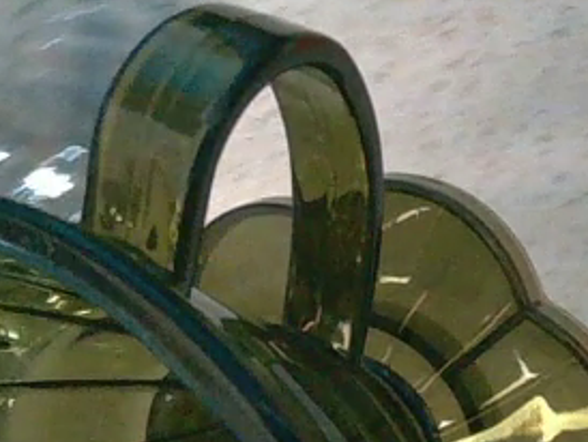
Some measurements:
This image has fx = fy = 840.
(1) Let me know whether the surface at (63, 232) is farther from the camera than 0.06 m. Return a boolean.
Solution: True
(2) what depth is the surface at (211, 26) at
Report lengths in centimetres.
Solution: That's 8.5 cm.
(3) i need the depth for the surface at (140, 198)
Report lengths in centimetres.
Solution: 8.2 cm, roughly.
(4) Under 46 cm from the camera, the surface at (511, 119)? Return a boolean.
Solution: True
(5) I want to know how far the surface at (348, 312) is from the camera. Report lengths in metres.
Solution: Somewhere near 0.115 m.
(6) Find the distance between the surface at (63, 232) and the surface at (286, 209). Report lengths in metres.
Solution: They're about 0.065 m apart.
